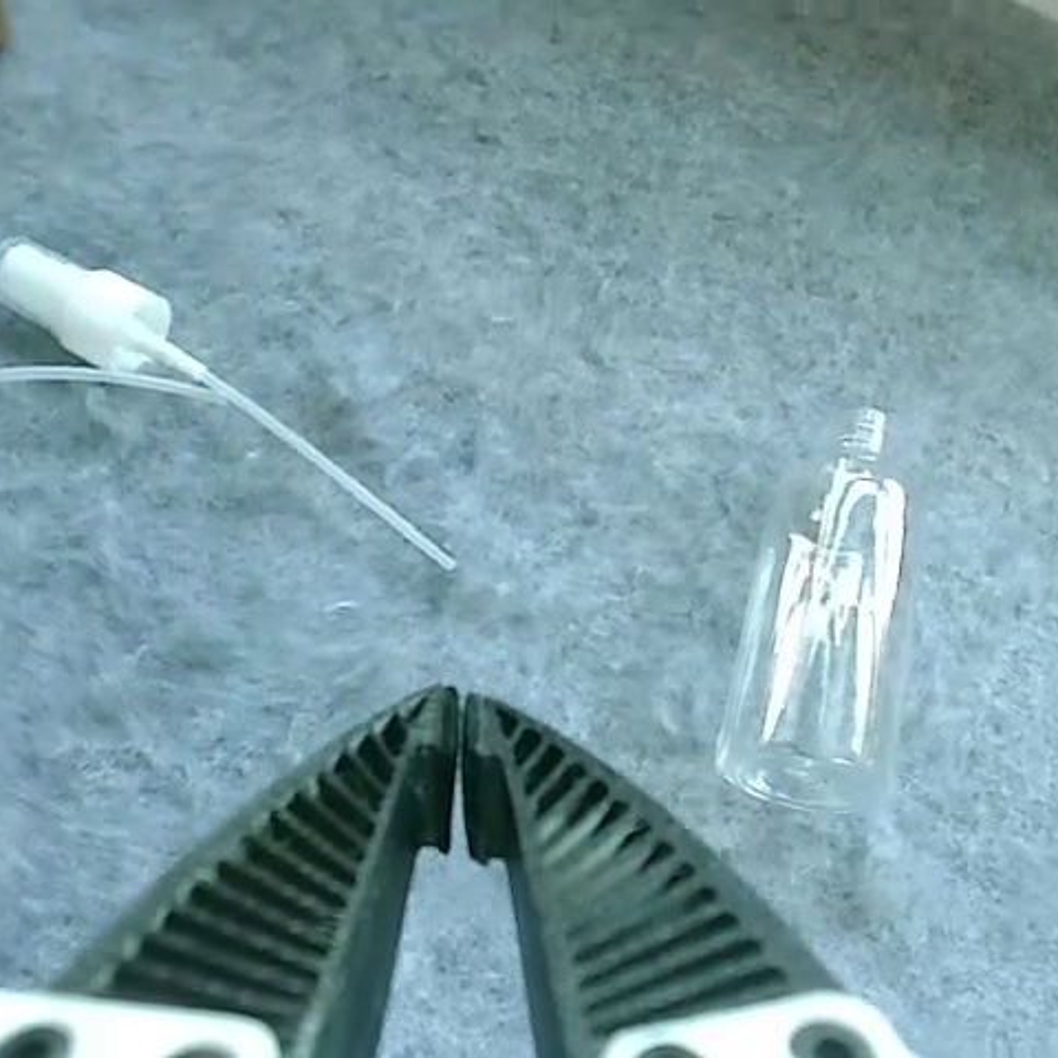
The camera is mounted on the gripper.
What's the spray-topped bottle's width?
4.7 centimetres
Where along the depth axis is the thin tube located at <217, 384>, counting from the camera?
26.1 centimetres
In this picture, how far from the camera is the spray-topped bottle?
26.5 centimetres
